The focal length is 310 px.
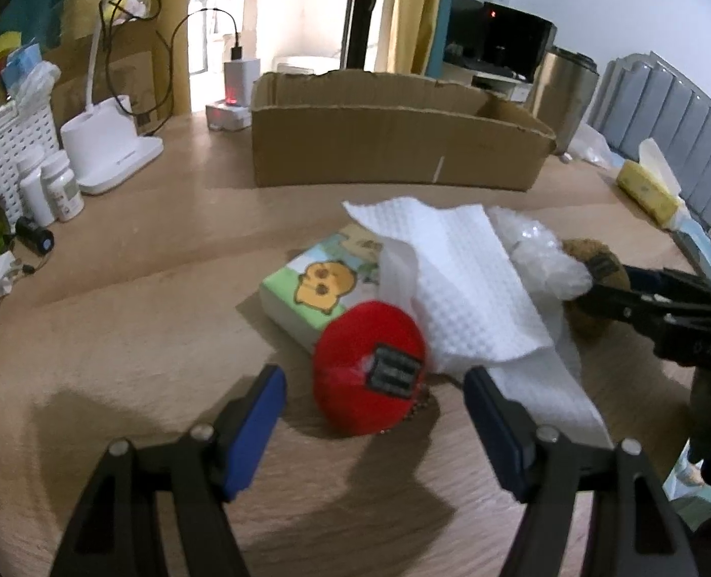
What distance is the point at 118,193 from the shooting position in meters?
0.22

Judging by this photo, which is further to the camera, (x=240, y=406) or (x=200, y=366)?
(x=200, y=366)

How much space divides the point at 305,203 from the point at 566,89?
1.266 feet

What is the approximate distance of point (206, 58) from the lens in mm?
1596

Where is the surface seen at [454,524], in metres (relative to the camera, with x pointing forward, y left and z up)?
(0.093, -0.038, -0.094)

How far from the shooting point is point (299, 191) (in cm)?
22.6

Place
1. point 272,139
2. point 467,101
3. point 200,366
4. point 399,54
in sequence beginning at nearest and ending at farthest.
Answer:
point 200,366, point 272,139, point 467,101, point 399,54

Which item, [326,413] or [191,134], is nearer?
[326,413]

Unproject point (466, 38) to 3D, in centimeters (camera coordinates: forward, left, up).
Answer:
(120.8, -58.6, 138.1)

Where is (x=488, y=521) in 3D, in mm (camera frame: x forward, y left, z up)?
(92, -53, -97)

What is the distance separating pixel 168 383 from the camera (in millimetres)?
121

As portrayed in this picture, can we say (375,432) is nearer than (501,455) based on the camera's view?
No

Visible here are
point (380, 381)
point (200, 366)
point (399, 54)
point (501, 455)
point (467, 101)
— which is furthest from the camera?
point (399, 54)

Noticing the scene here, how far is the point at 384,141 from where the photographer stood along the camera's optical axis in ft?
0.67

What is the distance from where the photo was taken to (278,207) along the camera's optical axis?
0.21 m

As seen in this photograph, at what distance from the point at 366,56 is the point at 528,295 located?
4.318 feet

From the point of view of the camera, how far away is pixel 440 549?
8.5 centimetres

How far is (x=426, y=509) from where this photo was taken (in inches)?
3.83

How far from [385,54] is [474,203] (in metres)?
0.91

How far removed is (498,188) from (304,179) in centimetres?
17.7

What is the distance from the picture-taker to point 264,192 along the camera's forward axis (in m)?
0.22

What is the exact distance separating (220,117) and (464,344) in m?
0.36

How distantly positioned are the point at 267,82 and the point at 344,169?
0.444 ft
